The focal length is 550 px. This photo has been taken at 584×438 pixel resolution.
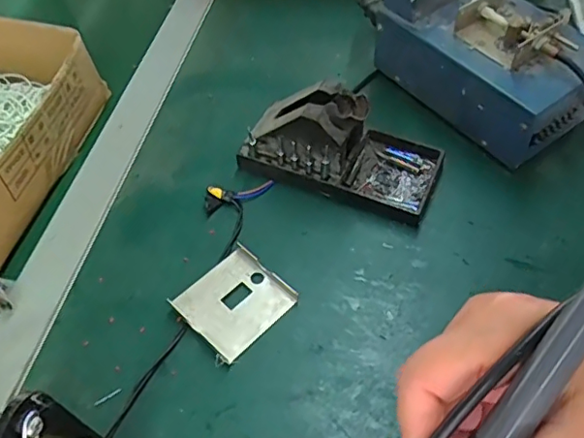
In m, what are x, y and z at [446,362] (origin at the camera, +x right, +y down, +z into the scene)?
(0.053, 0.050, 0.186)

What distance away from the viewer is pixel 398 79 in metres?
0.54

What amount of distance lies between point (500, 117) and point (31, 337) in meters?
0.39

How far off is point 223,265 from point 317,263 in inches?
2.80

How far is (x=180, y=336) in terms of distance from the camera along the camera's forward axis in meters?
0.39

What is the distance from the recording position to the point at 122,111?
1.759 ft

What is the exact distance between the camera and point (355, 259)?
0.42 m

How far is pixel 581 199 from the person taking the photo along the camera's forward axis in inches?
17.54

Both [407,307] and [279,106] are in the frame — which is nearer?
[407,307]

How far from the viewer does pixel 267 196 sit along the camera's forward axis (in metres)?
0.46

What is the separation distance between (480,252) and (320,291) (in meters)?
0.13

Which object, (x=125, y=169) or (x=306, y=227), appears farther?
(x=125, y=169)

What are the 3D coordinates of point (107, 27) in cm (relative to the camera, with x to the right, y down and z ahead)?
(-40.0, -41.8, 122.7)

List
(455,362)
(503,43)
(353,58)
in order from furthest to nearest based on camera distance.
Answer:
1. (353,58)
2. (503,43)
3. (455,362)

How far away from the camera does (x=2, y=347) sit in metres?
0.39

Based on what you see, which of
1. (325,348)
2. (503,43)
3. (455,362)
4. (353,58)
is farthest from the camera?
(353,58)

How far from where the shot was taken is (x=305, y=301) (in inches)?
15.78

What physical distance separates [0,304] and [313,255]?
0.741 feet

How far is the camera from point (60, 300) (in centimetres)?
41.2

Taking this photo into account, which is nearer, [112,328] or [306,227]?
[112,328]

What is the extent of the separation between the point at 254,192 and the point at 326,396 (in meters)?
0.18

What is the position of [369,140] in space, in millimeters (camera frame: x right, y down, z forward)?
(70, -71, 488)

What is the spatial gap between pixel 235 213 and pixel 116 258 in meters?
0.10
